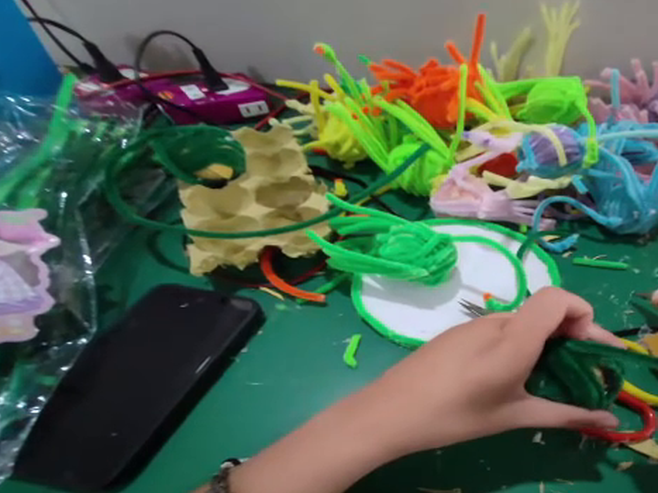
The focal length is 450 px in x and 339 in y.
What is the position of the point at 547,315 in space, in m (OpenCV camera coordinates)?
(0.084, 0.032, 0.160)

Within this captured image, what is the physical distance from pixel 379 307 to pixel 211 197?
0.18 meters

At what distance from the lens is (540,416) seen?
160 mm

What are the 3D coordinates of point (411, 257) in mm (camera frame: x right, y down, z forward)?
(52, 8, 296)

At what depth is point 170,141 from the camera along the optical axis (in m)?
0.40

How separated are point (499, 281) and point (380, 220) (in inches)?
4.08

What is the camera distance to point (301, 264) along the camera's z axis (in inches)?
14.78

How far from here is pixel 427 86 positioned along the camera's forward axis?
412 millimetres

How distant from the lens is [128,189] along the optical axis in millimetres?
465

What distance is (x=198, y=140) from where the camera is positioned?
39.5 cm

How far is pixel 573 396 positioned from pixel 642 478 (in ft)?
0.36

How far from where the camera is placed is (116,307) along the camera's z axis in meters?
0.37

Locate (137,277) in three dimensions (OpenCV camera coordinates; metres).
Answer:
(-0.135, 0.036, 0.397)

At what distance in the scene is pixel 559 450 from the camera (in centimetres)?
20.3

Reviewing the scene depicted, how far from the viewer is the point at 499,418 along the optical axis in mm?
160
